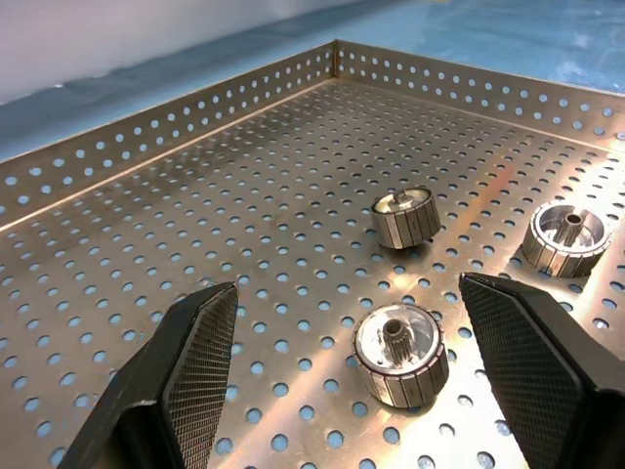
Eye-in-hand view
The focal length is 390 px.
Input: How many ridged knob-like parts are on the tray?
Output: There are three ridged knob-like parts on the tray.
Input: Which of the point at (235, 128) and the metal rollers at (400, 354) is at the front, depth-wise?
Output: The metal rollers at (400, 354).
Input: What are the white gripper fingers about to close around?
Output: The gripper fingers are black, not white; a ridged metallic part sits between them.
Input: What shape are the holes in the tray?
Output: The holes in the tray are round.
